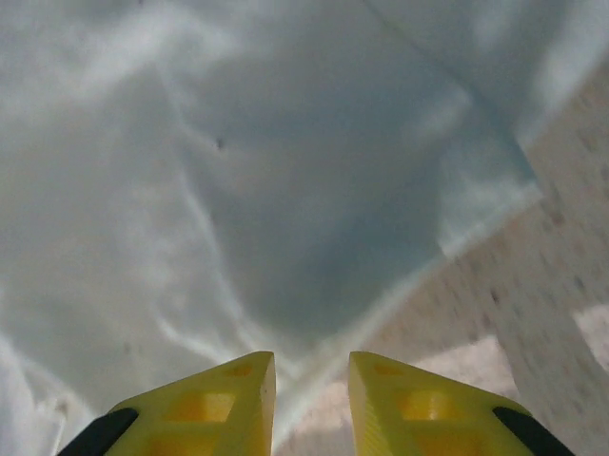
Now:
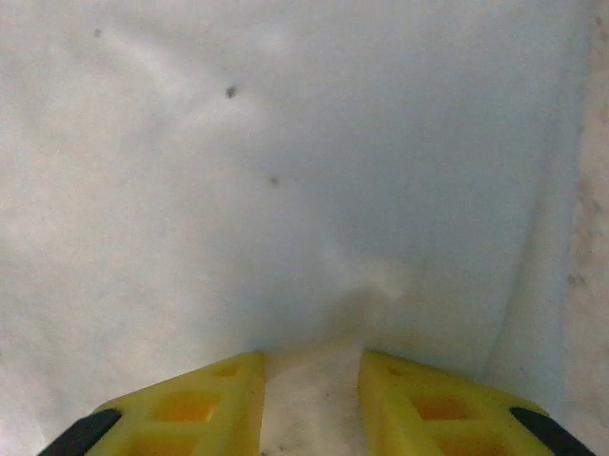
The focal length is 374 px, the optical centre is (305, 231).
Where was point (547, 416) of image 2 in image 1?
on the gripper
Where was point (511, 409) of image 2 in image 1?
on the gripper
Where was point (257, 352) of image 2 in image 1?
on the gripper
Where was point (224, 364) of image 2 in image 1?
on the gripper
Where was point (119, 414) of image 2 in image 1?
on the gripper
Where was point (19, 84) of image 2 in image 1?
out of view
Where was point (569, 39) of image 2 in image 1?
out of view
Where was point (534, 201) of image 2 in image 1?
out of view
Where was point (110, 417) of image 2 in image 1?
on the gripper
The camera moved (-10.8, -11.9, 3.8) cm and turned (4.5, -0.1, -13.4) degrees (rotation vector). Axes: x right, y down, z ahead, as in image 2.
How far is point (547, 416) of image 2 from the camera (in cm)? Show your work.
Match in image 1: it moves with the camera, so can't triangulate
Estimated depth ~ 6.1 cm
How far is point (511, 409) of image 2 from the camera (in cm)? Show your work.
Match in image 1: it moves with the camera, so can't triangulate
Estimated depth ~ 6.2 cm
